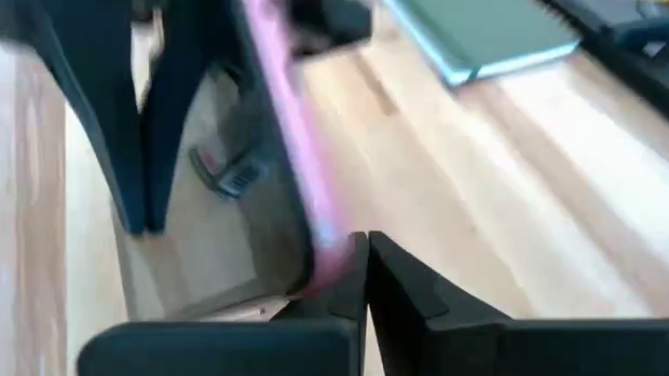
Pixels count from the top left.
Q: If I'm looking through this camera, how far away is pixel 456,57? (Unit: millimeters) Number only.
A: 279
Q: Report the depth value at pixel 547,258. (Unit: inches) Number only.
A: 8.0
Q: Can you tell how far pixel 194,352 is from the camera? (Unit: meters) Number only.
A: 0.034
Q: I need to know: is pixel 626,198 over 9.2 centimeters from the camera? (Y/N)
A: Y
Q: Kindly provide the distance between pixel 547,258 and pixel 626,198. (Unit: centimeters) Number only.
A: 7.9
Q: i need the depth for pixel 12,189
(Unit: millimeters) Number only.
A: 213
